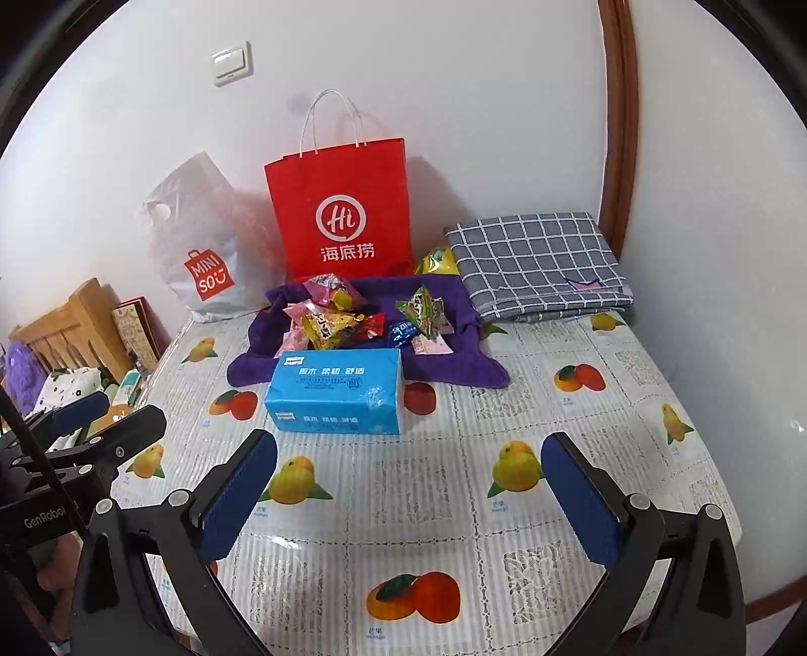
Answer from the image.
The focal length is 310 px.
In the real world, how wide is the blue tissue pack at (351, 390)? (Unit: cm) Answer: My estimate is 9.8 cm.
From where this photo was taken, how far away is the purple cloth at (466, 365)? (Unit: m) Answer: Around 0.383 m.
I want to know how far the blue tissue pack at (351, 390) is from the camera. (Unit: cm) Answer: I'd estimate 32.3 cm.
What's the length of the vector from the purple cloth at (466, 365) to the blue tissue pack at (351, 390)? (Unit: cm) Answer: 14.7 cm or so.
